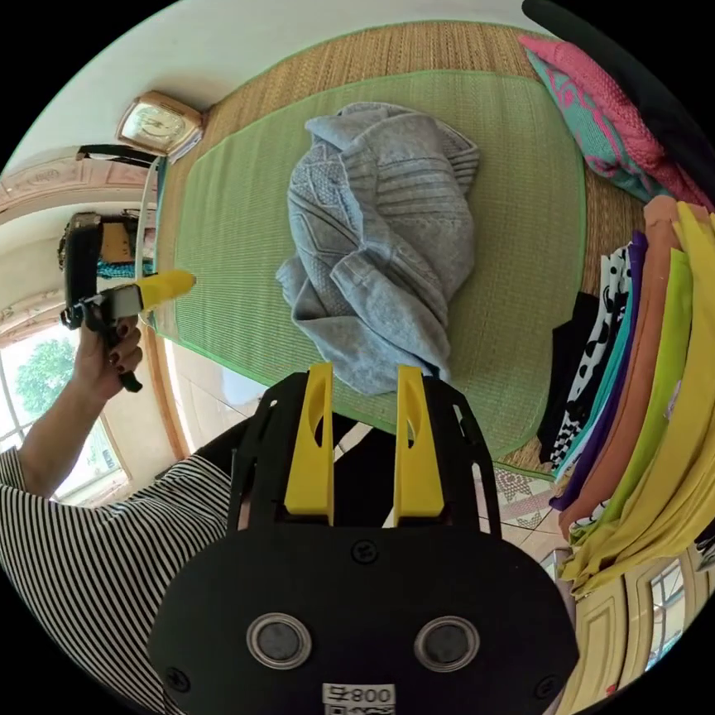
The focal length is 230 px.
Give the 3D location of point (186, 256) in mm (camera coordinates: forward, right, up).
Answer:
(622, -572, 344)

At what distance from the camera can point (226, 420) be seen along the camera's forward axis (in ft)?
5.65

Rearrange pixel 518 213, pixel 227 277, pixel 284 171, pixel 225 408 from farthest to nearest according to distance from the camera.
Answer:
pixel 225 408 → pixel 227 277 → pixel 284 171 → pixel 518 213

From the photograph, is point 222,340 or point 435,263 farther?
point 222,340

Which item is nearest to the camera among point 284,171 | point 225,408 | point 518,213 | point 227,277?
point 518,213

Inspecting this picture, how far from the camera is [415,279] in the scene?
0.27 meters

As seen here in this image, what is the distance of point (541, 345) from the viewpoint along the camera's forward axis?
10.10 inches

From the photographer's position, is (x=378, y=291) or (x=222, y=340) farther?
(x=222, y=340)

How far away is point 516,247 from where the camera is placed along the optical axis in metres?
0.25

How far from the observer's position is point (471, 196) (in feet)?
0.85

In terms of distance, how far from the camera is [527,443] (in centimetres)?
28.4

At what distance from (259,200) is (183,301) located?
1.596ft

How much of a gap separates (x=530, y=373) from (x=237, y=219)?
67.4cm

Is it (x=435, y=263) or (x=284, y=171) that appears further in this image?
(x=284, y=171)

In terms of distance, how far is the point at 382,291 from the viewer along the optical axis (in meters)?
0.27

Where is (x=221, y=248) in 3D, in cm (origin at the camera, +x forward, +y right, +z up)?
(52.0, -35.9, 29.0)

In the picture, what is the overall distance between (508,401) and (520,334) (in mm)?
99

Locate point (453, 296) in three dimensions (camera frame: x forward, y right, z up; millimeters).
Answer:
(303, 134, 87)

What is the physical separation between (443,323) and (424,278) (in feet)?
0.23

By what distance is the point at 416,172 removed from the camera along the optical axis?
23.2 centimetres

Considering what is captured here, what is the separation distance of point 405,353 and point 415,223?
171 millimetres

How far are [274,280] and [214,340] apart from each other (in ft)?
1.01

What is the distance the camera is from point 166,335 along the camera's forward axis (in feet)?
2.64
